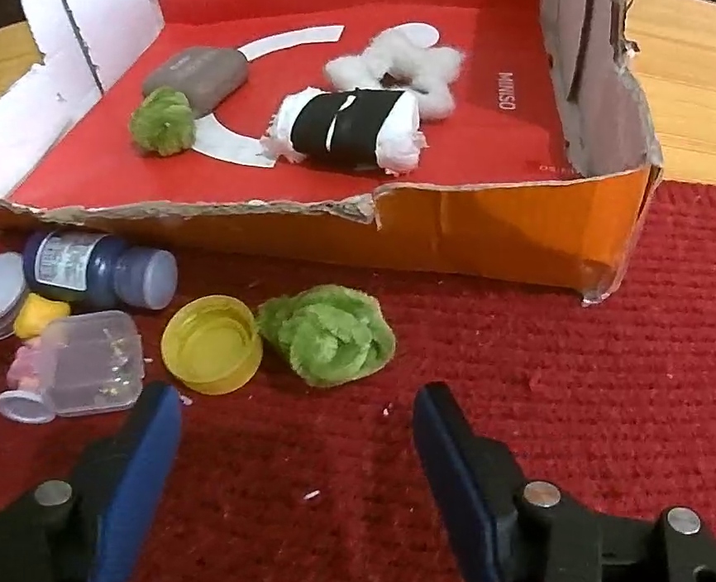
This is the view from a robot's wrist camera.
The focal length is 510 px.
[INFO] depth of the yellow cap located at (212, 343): 15.4cm
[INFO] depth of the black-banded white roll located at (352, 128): 18.2cm
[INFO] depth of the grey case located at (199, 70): 23.2cm
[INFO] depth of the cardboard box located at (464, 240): 13.5cm
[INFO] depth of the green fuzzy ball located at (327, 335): 12.7cm
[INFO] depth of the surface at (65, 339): 14.6cm
